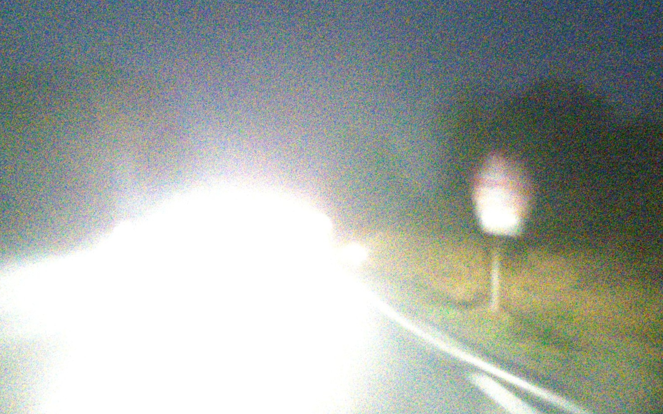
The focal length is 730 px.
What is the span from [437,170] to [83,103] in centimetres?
4063

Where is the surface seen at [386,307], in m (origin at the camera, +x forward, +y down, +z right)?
(15.40, 2.02, 1.15)

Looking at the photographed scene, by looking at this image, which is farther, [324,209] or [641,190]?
[324,209]

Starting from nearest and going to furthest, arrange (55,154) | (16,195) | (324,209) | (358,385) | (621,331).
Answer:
(358,385)
(621,331)
(16,195)
(55,154)
(324,209)

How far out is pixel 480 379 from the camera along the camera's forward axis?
25.8 feet

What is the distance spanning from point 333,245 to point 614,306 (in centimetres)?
6422

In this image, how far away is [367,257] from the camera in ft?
99.5

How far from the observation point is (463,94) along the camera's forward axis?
14.1m

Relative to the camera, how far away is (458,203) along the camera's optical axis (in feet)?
46.0

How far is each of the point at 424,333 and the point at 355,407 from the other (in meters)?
5.37

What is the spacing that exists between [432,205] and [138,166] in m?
24.6

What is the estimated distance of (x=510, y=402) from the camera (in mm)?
6892

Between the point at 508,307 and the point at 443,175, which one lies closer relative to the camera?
the point at 443,175

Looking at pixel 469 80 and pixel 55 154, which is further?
pixel 55 154

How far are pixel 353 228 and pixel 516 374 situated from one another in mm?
69100

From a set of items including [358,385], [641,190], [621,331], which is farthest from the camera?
[641,190]

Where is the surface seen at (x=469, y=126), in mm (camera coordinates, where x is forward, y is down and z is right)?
(13936, -1439, 2593)

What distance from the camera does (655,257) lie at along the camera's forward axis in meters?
15.2

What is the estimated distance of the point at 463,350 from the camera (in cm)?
976

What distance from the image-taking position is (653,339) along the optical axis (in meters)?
10.9

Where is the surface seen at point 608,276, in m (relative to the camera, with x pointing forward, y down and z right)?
(15.75, 1.41, 5.86)

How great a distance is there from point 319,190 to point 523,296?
200 ft

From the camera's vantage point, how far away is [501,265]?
2148 cm
